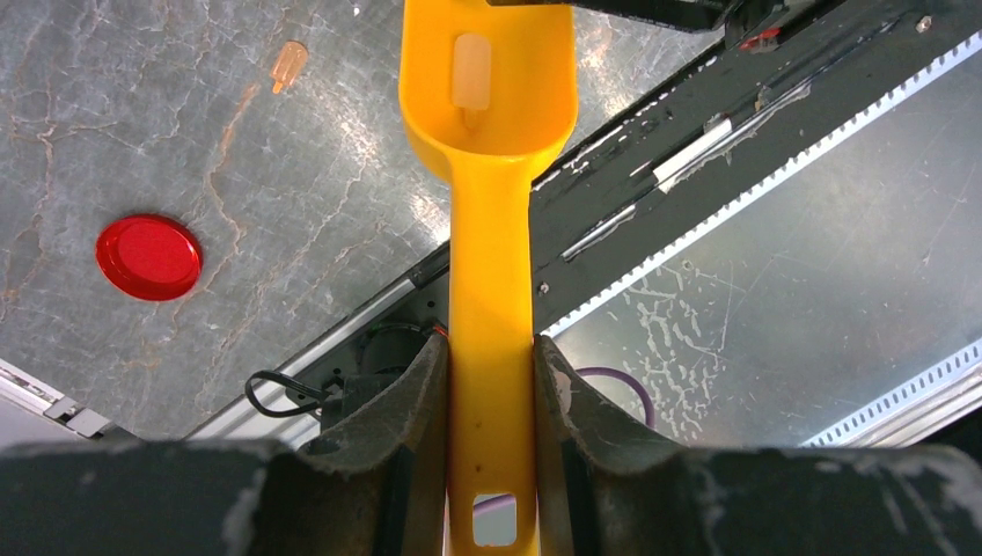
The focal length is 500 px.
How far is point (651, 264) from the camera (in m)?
0.43
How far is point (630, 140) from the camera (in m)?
0.38
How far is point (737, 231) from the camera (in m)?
0.43
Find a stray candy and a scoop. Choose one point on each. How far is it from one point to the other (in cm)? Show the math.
Stray candy: at (291, 60), depth ≈ 31.7 cm
Scoop: at (489, 60), depth ≈ 18.7 cm
Offset across the image ≈ 14.1 cm
Depth offset = 31.7 - 18.7 = 13.0 cm
Total distance = √(offset across the image² + depth offset²) = √(14.1² + 13.0²) = 19.2 cm
